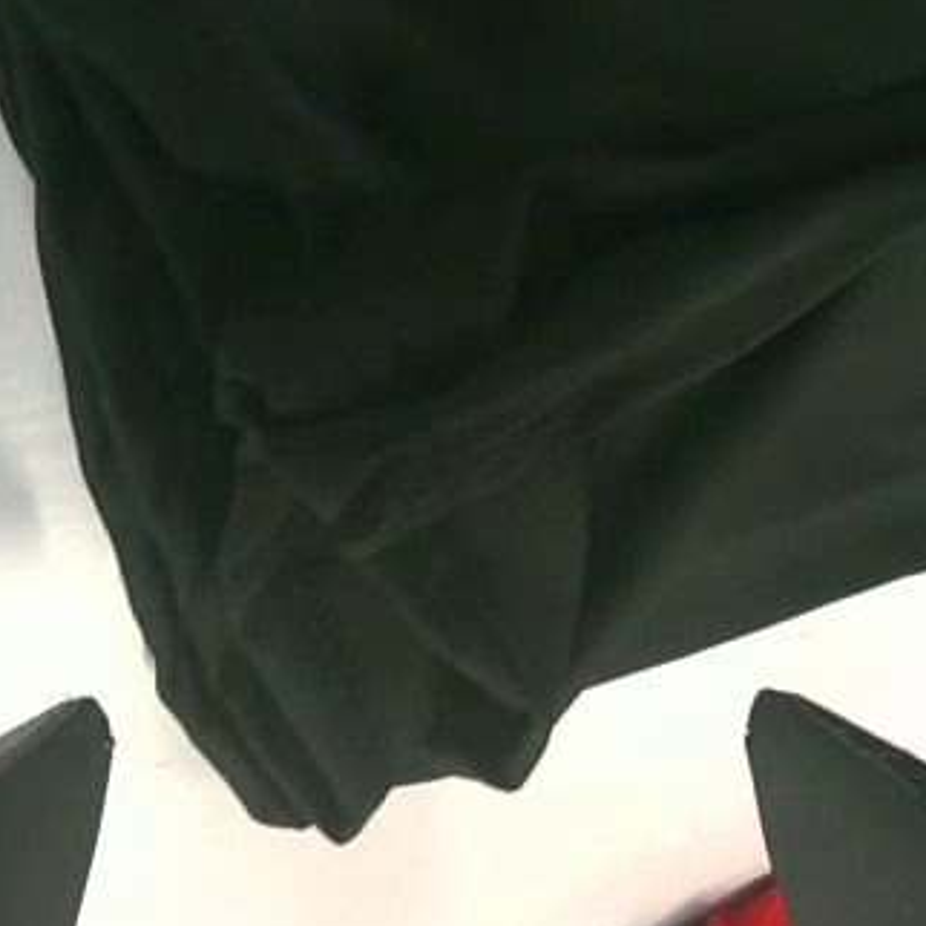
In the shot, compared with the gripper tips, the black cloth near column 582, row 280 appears higher.
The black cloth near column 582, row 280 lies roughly 60 mm from the fingertips.
